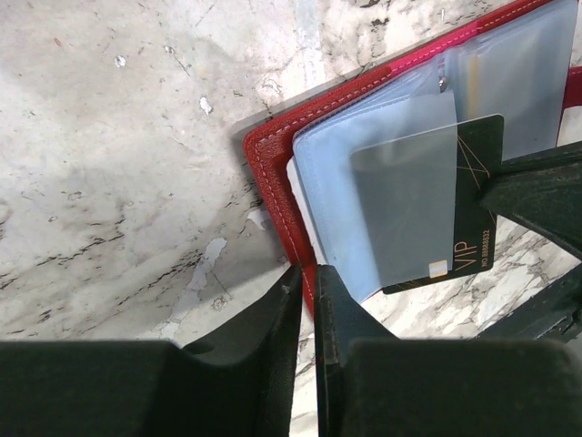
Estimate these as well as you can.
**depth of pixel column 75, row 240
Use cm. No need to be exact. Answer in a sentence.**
The range from the camera to pixel column 75, row 240 is 12 centimetres.

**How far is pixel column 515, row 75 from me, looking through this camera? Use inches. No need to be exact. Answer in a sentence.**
From the viewpoint of this photo, pixel column 515, row 75 is 6 inches away.

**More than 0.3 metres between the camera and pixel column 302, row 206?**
No.

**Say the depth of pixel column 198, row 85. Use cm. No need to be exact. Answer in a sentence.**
Pixel column 198, row 85 sits 11 centimetres from the camera.

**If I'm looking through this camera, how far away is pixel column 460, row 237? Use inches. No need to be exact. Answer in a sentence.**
Seen from the camera, pixel column 460, row 237 lies at a depth of 6 inches.

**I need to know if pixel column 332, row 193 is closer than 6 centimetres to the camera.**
No.

